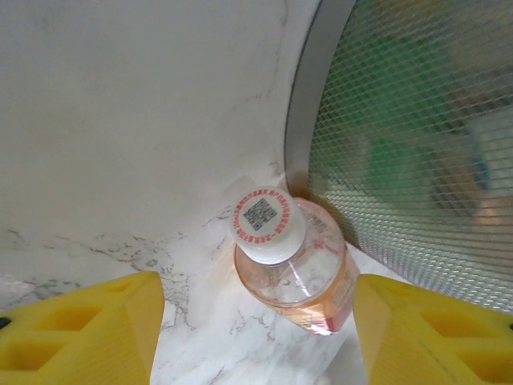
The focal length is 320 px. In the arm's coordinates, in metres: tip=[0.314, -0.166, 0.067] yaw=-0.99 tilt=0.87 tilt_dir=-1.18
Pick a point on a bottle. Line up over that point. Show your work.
Bottle: at (292, 264)
Where the gripper would land: (155, 210)
Offset right in the picture ≈ 0.034 m
Offset up in the picture ≈ -0.028 m
Picture right, in the arm's axes = (cos(yaw), sin(yaw)) = (cos(-0.99), sin(-0.99)) = (0.549, -0.836)
Picture up, in the arm's axes = (-sin(yaw), cos(yaw)) = (0.836, 0.549)
Move = offset right × picture right + offset up × picture up = 0.034 × (0.549, -0.836) + (-0.028) × (0.836, 0.549) = (-0.005, -0.044) m
Target = tip + move = (0.314, -0.166) + (-0.005, -0.044) = (0.309, -0.210) m
Length of the move = √((-0.005)² + (-0.044)²) = 0.044 m
Lined up before the move (within 0.02 m)? 0.044 ≥ 0.02, so no
